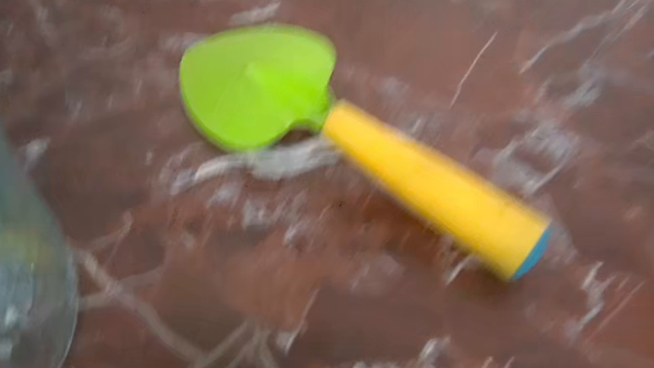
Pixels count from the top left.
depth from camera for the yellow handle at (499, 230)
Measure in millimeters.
223 mm

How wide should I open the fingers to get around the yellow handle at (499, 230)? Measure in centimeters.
2.6 cm

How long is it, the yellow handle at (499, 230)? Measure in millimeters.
102 mm

